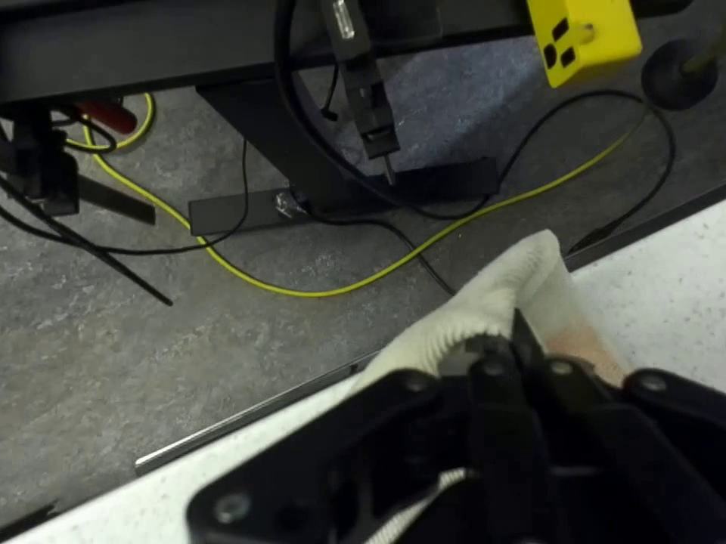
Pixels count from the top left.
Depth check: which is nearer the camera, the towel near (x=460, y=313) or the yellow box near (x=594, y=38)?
towel

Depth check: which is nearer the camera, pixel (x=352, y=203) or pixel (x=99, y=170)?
pixel (x=352, y=203)

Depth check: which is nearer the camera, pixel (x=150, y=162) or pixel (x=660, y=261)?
pixel (x=660, y=261)

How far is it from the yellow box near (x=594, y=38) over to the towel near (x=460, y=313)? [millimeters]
162

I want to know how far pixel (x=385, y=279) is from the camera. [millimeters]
1218

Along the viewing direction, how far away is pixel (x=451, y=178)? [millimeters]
1172

